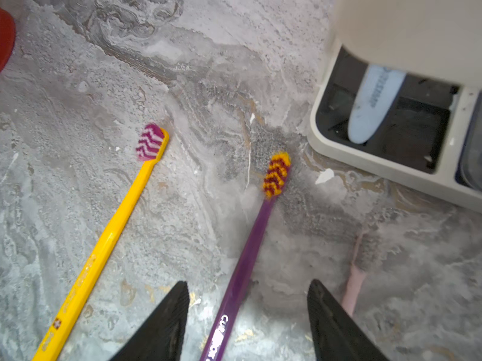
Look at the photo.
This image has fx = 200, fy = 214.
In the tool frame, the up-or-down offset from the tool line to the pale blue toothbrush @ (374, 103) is 7.5 centimeters up.
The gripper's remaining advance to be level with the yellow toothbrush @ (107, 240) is 4.7 centimeters.
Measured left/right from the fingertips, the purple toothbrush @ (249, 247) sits 0.1 centimeters to the left.
